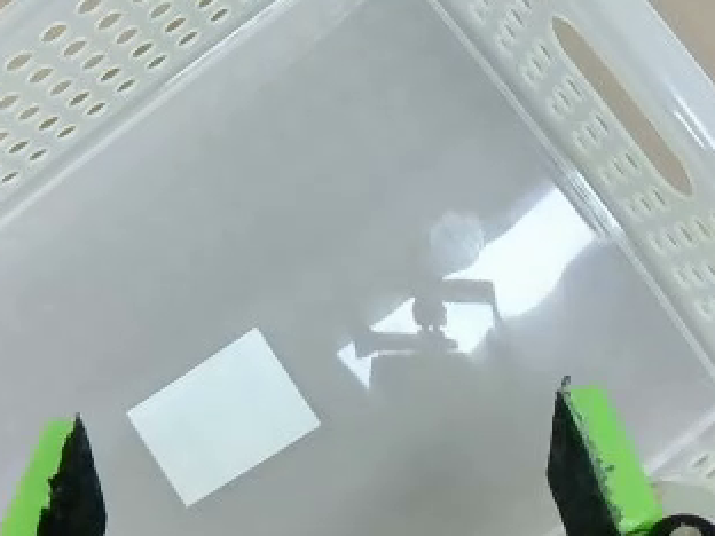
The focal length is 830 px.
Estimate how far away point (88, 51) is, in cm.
21.8
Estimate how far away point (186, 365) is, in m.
0.25
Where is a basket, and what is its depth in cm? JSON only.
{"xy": [138, 44], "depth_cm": 23.1}
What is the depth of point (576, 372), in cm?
22.8
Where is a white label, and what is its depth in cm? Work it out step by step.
Pixel: (223, 413)
Edge pixels: (191, 371), (255, 467)
Apparent size = √((255 − 191)² + (467 − 371)²) = 115 px
Physical size ≈ 3.5 cm
Distance from the camera = focal length × physical size ÷ apparent size = 830 × 3.5 ÷ 115 = 25.3 cm
